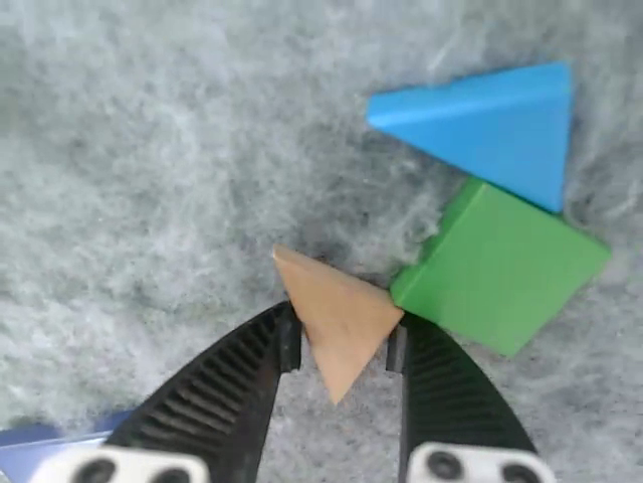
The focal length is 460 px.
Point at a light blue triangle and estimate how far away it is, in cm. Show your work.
Location: (487, 126)
Edges: (367, 117), (568, 138)
Apparent size = √((568 − 367)² + (138 − 117)²) = 202 px
Physical size ≈ 4.4 cm
Depth = focal length × physical size ÷ apparent size = 460 × 4.4 ÷ 202 = 10.0 cm
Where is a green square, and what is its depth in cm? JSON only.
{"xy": [499, 264], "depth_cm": 11.7}
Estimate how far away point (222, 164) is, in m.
0.11
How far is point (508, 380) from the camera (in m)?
0.14
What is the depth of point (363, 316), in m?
0.12
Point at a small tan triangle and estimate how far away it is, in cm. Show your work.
Location: (340, 314)
Edges: (304, 325), (385, 290)
Apparent size = √((385 − 304)² + (325 − 290)²) = 88 px
Physical size ≈ 2.5 cm
Depth = focal length × physical size ÷ apparent size = 460 × 2.5 ÷ 88 = 13.1 cm
